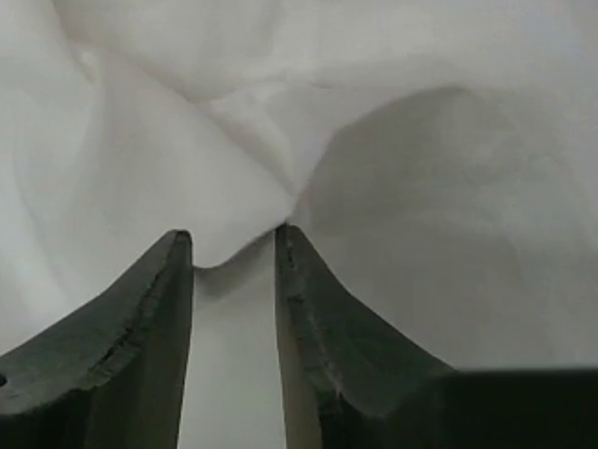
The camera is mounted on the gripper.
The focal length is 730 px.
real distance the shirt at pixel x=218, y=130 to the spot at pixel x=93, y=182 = 4 cm.
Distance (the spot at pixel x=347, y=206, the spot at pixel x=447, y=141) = 3 cm.
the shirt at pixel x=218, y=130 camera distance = 19 cm.
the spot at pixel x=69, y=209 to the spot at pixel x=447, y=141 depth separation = 3 cm.
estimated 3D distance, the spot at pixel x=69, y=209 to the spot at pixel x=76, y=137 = 2 cm.
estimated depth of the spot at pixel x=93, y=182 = 19 cm.
